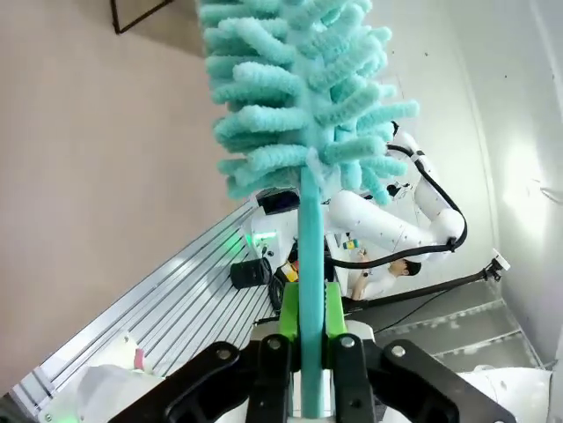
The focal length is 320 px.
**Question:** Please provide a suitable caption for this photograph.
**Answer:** A robotic gripper holds up a fluffy teal duster in a workspace, with a white robot arm in the background.

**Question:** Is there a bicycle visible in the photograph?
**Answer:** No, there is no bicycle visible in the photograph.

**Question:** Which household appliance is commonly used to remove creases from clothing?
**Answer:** An iron.

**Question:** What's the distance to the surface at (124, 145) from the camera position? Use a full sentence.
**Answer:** The surface at (124, 145) appears at a camera distance of 0.416 m.

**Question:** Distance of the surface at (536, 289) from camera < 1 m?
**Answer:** No

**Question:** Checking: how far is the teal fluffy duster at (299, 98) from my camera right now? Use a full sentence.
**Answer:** The distance from the camera to the teal fluffy duster at (299, 98) comes out to 0.094 m.

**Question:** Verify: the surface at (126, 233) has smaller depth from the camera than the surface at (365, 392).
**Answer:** No

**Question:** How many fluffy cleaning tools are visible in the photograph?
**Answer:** One fluffy cleaning tool is visible.

